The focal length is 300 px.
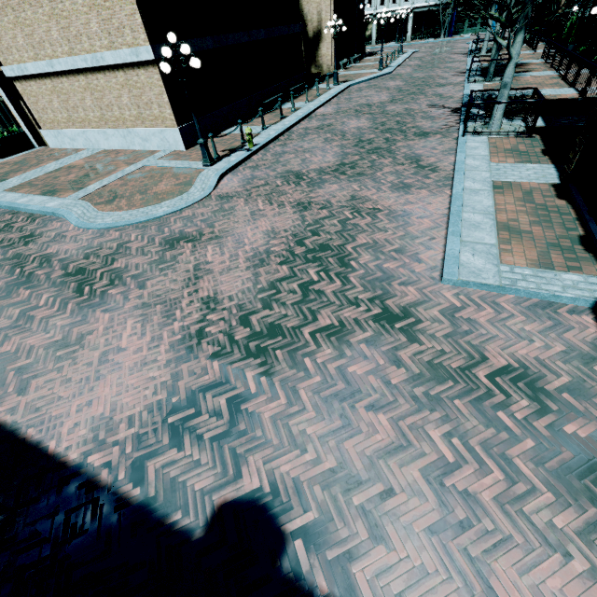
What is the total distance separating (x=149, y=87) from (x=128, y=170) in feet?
11.2

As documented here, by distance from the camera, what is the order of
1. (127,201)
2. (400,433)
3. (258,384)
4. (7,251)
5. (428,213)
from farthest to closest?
(127,201)
(7,251)
(428,213)
(258,384)
(400,433)

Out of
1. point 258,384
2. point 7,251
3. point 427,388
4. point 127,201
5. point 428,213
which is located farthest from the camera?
point 127,201

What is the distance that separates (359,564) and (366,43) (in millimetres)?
59729

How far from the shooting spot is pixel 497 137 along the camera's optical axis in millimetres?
10086

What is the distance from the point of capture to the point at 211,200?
9070mm

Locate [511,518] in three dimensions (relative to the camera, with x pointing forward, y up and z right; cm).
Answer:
(283, -208, 202)

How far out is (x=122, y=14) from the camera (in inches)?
409

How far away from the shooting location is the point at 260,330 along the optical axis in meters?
4.93

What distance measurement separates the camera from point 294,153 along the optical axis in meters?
11.5

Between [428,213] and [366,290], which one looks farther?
[428,213]

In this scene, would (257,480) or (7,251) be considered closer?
(257,480)

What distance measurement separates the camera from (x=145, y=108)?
1252cm

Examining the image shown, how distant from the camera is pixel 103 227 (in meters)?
8.36

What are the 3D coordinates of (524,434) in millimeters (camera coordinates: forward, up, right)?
(3354, -1525, 2541)

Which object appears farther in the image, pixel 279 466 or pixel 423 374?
pixel 423 374

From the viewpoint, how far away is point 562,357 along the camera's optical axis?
400 cm

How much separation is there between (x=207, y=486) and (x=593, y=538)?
146 inches

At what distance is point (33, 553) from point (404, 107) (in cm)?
1881

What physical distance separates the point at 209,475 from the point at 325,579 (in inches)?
60.1

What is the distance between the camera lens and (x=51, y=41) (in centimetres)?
1214

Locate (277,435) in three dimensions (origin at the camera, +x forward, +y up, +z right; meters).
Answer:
(3.64, -1.67, -0.26)

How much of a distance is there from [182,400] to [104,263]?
471 cm
